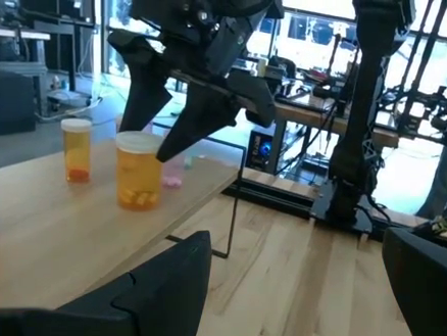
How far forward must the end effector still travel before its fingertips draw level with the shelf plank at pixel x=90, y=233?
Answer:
Approximately 14.1 cm.
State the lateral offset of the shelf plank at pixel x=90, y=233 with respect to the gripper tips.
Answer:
Left: 15.4 cm.
